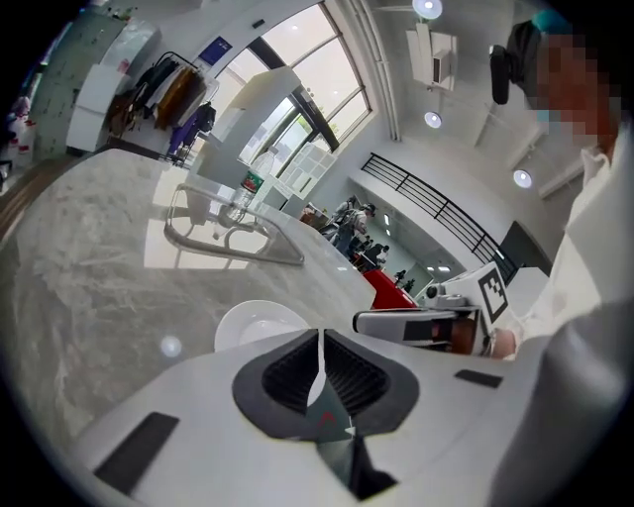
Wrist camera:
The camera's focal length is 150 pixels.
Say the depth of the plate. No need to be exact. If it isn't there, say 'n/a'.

The plate sits about 0.2 meters away.

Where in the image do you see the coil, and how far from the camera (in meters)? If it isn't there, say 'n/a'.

n/a

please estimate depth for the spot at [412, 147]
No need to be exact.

I'd estimate 4.1 meters.

